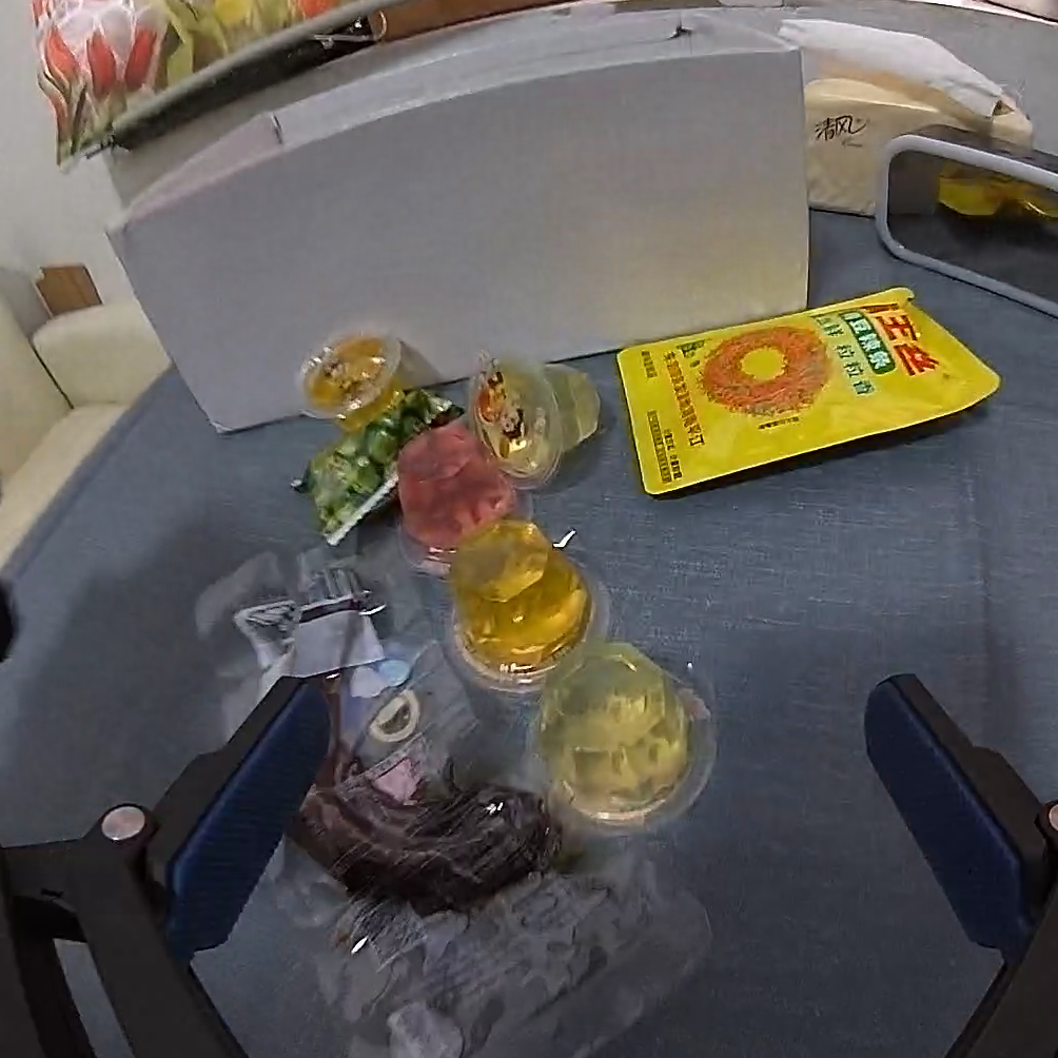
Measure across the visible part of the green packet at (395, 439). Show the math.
True size ≈ 5.7 cm
Edge pixels: (315, 509), (444, 398)
Apparent size = √((444 − 315)² + (509 − 398)²) = 170 px
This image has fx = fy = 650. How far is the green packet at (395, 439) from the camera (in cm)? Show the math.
Depth = focal length × true size ÷ apparent size = 650 × 5.7 ÷ 170 = 21.8 cm
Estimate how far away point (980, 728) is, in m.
0.132
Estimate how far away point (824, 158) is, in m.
0.314
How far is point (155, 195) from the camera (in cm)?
23.4
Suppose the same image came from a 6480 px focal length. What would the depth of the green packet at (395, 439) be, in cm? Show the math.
Depth = focal length × true size ÷ apparent size = 6480 × 5.7 ÷ 170 = 217.3 cm
